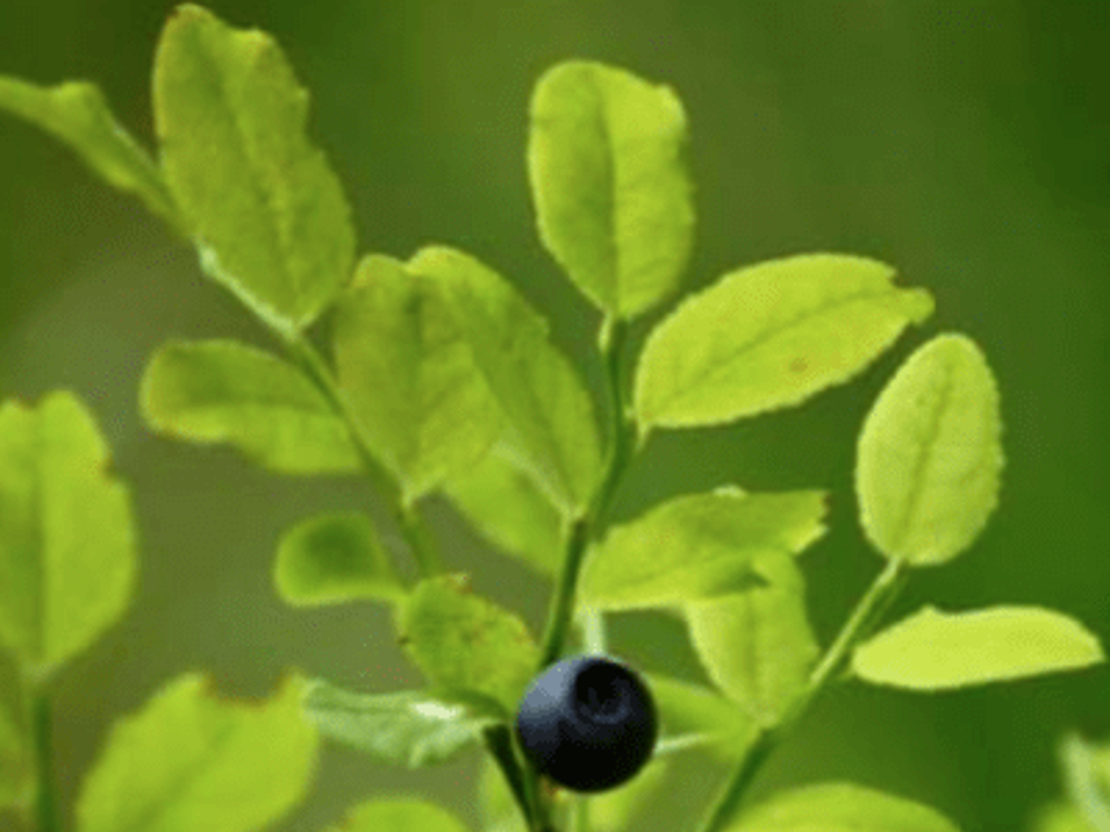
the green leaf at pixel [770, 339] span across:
8 millimetres
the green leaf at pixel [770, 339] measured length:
17 millimetres
